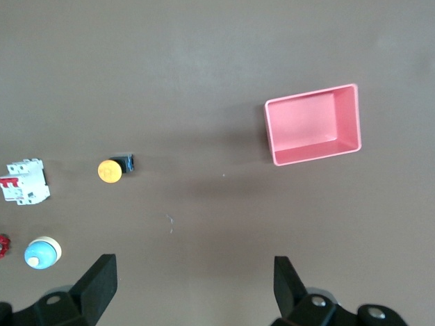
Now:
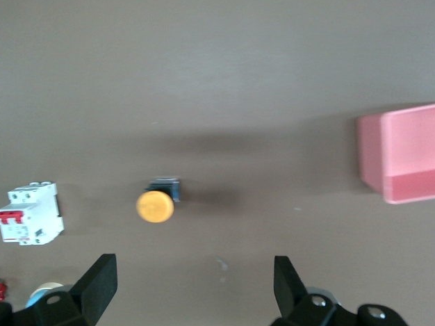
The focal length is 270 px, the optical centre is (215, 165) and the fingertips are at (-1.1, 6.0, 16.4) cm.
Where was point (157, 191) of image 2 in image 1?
[111, 160]
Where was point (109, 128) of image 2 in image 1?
[79, 118]
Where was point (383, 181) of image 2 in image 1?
[272, 150]
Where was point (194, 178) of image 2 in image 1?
[144, 153]
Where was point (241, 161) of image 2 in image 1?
[177, 140]
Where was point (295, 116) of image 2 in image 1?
[216, 105]
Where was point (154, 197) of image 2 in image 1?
[109, 164]
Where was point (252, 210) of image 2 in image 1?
[188, 176]
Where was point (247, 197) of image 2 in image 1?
[184, 166]
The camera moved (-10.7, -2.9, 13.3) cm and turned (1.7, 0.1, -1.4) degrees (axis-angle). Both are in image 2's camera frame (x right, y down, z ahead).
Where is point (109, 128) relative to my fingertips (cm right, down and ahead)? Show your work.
Same point in image 1: (79, 118)
Lens distortion: small
Corrected for the turn = (79, 118) rotated by (-1.7, -0.1, 1.4) degrees = (80, 123)
Shift in x = 80 − 109 = -29 px
Pixels from centre = 80 − 215 = -135 px
Depth = (focal length × move right − pixels from centre × move ahead) / shift = (270 × (-10.7) − (-135) × 13.3) / (-29) = (-2889 − (-1795.5)) / (-29) = -1093.5 / (-29) = 37.7 cm
Right of the camera = (x − centre x) × depth / focal length = (109 − 215) × 37.7 / 270 = -14.8 cm
Down from the camera = (y − centre y) × depth / focal length = (128 − 165) × 37.7 / 270 = -5.2 cm
From the fingertips = (right, down, depth) − fingertips = (-14.8, -5.2, 37.7) − (-1.1, 6.0, 16.4) = (-13.7, -11.2, 21.3) cm
Between the fingers? no
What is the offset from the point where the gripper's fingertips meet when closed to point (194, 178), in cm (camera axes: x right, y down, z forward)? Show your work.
Same point in image 1: (144, 153)
Lens distortion: small
Corrected for the turn = (144, 153) rotated by (-1.7, -0.1, 1.4) degrees = (144, 159)
Shift in x = 144 − 194 = -50 px
Pixels from centre = 144 − 215 = -71 px
Depth = (focal length × move right − pixels from centre × move ahead) / shift = (270 × (-10.7) − (-71) × 13.3) / (-50) = (-2889 − (-944.3)) / (-50) = -1944.7 / (-50) = 38.9 cm
Right of the camera = (x − centre x) × depth / focal length = (194 − 215) × 38.9 / 270 = -3.0 cm
Down from the camera = (y − centre y) × depth / focal length = (178 − 165) × 38.9 / 270 = 1.9 cm
From the fingertips = (right, down, depth) − fingertips = (-3.0, 1.9, 38.9) − (-1.1, 6.0, 16.4) = (-1.9, -4.1, 22.5) cm
Between the fingers? no
